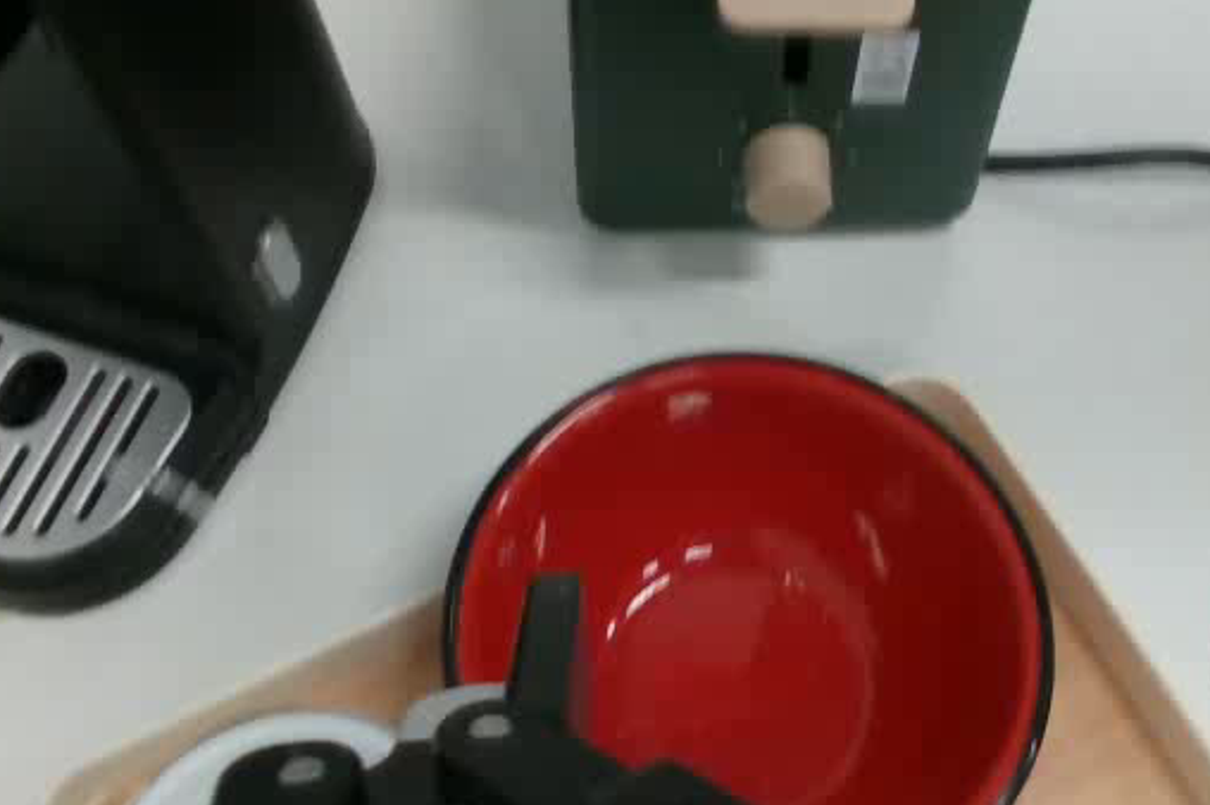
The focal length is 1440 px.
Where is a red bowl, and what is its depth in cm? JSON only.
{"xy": [749, 575], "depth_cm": 42.5}
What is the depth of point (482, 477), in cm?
45.3
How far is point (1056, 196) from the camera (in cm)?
50.0
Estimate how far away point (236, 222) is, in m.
0.409
